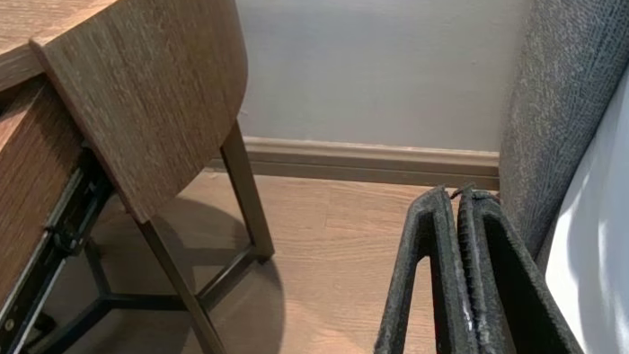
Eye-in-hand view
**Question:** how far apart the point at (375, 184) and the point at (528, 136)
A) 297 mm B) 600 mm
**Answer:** B

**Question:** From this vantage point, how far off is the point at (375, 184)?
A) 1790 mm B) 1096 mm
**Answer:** B

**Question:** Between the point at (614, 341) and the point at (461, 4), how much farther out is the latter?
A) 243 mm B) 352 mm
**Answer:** B

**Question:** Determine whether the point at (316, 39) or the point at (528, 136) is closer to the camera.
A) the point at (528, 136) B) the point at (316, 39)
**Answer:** A

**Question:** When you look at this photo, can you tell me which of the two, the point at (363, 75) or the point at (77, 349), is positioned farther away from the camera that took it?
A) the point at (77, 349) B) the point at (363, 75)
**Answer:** A

